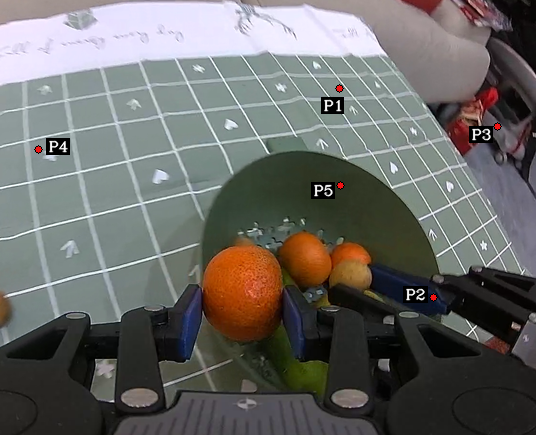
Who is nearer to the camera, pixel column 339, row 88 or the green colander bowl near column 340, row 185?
the green colander bowl near column 340, row 185
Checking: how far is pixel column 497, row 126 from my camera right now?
about 53.5 inches
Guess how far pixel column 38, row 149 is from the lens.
about 11.1 inches
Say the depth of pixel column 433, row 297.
about 6.8 inches
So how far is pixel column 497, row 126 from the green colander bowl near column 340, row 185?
about 59.0 inches
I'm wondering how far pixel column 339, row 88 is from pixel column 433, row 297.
about 15.3 inches
